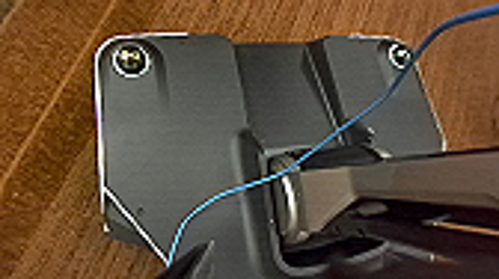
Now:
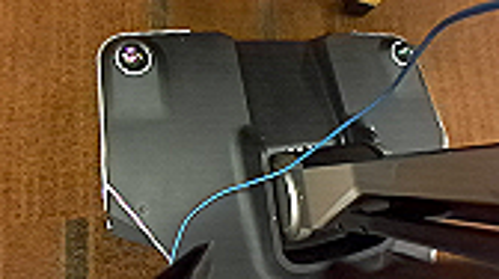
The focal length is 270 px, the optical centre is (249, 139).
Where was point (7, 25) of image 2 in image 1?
out of view
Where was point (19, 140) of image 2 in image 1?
[44, 40]
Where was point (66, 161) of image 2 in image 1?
[74, 74]
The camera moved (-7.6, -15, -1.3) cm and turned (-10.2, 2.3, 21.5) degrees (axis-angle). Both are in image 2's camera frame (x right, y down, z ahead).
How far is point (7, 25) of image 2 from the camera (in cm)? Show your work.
In image 1: out of view, so can't triangulate
Depth ≈ 62.3 cm
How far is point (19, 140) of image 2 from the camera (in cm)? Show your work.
In image 1: (44, 40)
Lens distortion: small
With the camera's turn undone = (44, 40) rotated by (10.2, -2.3, -21.5) degrees = (-20, 73)
Parallax in y = 73 − 140 = -67 px
Pixels from centre = 73 − 139 = -66 px
Depth = (focal length × move down − pixels from centre × move ahead) / parallax = (270 × (-15) − (-66) × (-1.3)) / (-67) = (-4050 − 85.8) / (-67) = -4135.8 / (-67) = 61.7 cm
